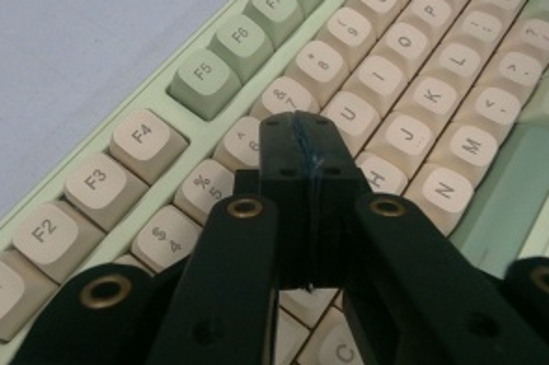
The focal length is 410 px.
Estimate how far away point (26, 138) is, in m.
0.166
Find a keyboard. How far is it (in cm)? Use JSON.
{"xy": [464, 53], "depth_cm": 14.3}
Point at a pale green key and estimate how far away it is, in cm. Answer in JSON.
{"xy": [492, 231], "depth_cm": 11.9}
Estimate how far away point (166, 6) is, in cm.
19.4
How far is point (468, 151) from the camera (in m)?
0.128
